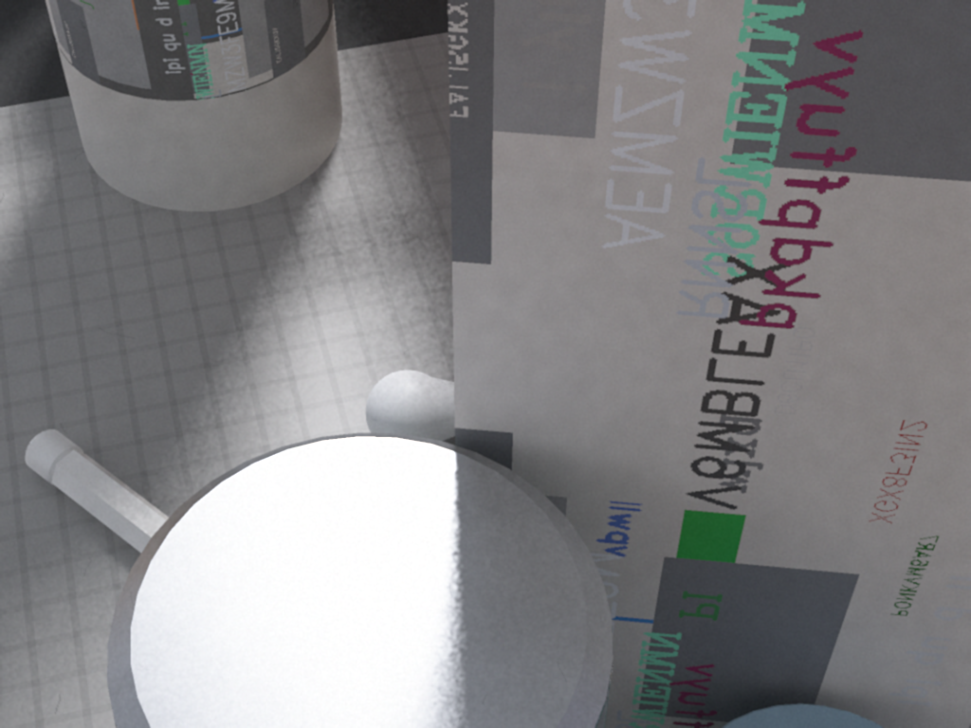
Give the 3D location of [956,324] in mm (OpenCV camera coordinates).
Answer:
(66, -6, 222)

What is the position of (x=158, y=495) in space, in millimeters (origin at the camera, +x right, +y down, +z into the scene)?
(-78, 31, 376)

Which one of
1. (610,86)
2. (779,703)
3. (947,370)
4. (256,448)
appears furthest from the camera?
(256,448)

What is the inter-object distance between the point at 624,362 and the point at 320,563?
54 millimetres

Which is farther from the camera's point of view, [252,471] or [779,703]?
[779,703]

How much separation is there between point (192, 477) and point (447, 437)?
6.2cm

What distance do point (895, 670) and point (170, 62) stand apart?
0.230 m

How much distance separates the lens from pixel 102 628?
35.3cm

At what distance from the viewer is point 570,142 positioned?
0.667 ft

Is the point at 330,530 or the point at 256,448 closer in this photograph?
the point at 330,530

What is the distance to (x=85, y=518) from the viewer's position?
0.372 meters

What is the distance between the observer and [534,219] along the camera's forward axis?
214mm

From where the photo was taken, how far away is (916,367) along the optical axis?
0.229m

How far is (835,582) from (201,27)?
0.214 meters

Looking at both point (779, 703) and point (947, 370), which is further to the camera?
point (779, 703)

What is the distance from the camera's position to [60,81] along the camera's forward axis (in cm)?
47.6

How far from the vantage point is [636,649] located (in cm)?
29.9

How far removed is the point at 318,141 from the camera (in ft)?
1.456

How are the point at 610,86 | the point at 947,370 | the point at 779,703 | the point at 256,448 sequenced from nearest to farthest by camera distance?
1. the point at 610,86
2. the point at 947,370
3. the point at 779,703
4. the point at 256,448

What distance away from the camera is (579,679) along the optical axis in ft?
0.729

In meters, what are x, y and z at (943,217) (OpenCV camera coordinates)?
(0.060, -0.019, 0.206)

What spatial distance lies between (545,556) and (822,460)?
0.158ft

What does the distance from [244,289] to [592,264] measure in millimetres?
215
